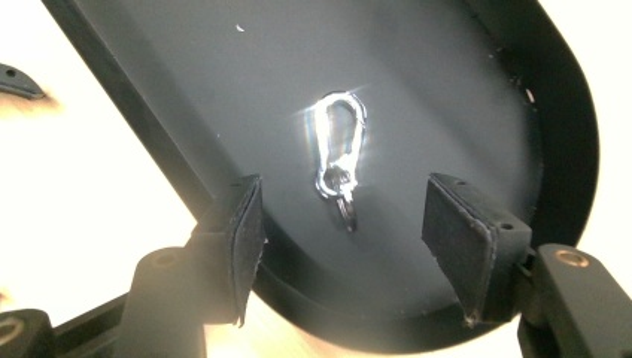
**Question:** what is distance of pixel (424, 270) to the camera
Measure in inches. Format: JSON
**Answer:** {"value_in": 5.9}

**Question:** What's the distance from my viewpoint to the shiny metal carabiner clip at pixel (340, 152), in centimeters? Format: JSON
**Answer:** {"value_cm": 15.1}

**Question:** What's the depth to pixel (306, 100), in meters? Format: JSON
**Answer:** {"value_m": 0.150}

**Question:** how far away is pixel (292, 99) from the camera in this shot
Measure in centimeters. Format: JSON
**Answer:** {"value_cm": 15.0}

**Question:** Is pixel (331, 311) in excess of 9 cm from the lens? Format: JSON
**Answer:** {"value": true}

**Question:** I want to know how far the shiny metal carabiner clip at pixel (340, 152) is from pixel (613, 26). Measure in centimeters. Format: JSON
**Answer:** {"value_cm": 14.4}

